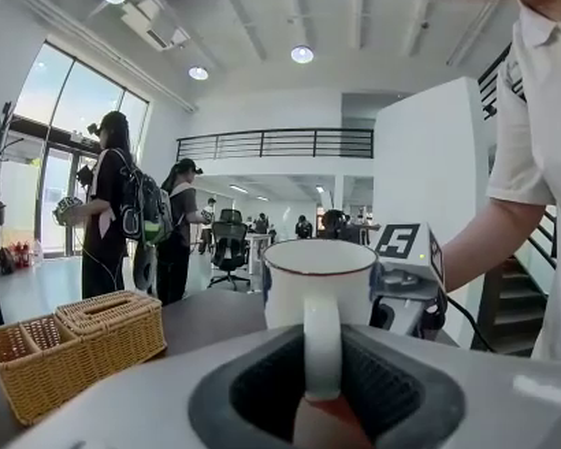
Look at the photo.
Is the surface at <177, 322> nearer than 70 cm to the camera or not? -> Yes
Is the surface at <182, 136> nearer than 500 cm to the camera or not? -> No
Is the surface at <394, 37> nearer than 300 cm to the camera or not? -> No
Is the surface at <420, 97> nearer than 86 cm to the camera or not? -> No
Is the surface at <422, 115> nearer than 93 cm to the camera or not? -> No
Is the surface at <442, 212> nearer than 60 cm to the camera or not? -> No
